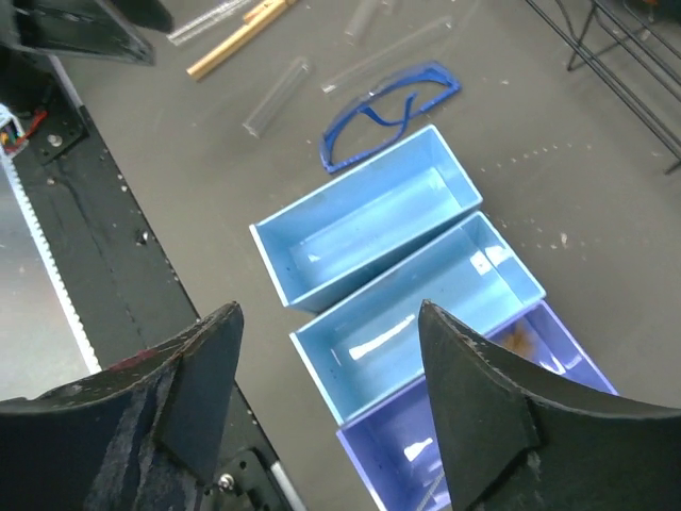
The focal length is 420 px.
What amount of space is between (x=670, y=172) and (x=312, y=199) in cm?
29.9

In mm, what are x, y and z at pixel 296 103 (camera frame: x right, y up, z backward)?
(-47, 165, -443)

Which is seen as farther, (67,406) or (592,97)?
(592,97)

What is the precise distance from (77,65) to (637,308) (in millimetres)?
680

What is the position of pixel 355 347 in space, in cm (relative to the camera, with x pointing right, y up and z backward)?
(1.4, -7.8, -36.8)

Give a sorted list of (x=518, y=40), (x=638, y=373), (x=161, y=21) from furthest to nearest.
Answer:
(x=518, y=40) > (x=161, y=21) > (x=638, y=373)

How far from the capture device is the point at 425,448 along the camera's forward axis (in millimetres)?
338

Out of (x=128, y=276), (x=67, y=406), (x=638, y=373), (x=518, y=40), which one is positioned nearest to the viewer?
(x=67, y=406)

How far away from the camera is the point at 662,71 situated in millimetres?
360

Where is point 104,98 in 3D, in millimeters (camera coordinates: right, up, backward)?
(-292, 199, -511)

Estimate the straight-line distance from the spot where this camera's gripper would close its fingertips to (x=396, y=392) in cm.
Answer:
15.9

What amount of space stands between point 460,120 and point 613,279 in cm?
19.3

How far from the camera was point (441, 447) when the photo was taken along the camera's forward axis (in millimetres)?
121

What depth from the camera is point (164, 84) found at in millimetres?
494

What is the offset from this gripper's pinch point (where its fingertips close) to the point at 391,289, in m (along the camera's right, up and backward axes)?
(0.046, -0.005, -0.198)

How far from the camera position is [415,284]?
364mm

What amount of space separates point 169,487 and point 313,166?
0.365m

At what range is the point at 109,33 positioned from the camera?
280 mm

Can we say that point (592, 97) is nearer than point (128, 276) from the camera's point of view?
Yes

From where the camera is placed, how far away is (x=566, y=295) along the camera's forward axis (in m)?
0.341

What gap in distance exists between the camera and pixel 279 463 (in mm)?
365

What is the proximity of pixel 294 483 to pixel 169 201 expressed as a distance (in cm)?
31.1

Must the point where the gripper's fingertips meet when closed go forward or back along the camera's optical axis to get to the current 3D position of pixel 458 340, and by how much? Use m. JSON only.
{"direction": "back", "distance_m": 0.042}

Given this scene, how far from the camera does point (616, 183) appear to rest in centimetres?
35.1

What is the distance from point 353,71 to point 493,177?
0.184 m

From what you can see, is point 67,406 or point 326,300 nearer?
point 67,406

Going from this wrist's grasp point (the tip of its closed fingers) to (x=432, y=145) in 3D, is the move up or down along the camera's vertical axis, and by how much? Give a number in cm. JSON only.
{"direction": "up", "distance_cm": 11.4}
